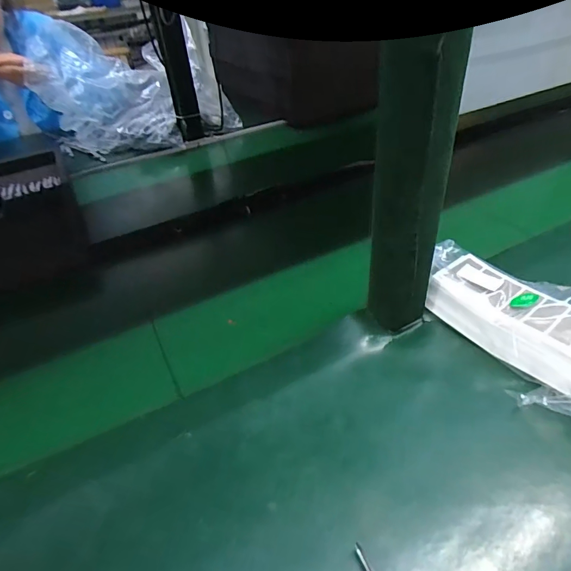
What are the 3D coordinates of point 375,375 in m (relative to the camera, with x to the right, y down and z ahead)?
(0.087, 0.087, 0.403)

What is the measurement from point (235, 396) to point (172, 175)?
2.165 ft

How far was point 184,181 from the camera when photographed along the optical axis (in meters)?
0.938

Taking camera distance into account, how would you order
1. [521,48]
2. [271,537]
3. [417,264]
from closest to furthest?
[271,537] → [417,264] → [521,48]

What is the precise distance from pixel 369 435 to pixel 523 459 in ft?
0.403

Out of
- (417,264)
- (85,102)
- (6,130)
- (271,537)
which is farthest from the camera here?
(6,130)

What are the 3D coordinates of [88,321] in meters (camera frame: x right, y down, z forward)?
(-0.323, 0.059, 0.685)

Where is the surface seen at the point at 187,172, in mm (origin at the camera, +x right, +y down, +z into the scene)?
(-218, -252, 932)

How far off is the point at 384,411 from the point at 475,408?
81 mm

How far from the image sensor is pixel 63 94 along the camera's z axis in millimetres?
792

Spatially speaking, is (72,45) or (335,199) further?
(72,45)

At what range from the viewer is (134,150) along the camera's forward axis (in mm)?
884

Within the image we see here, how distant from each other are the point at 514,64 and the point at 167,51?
2.066 ft

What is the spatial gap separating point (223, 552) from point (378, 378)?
19.6cm

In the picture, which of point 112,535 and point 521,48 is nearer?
point 112,535

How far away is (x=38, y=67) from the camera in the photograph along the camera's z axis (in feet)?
2.459

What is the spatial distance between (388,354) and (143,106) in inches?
30.70

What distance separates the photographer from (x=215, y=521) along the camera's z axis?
320 millimetres

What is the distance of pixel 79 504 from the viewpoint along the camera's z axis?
334 mm

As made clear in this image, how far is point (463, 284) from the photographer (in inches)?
16.34

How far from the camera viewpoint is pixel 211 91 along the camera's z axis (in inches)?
36.65

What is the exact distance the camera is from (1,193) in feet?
2.349

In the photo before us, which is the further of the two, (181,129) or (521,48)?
(181,129)
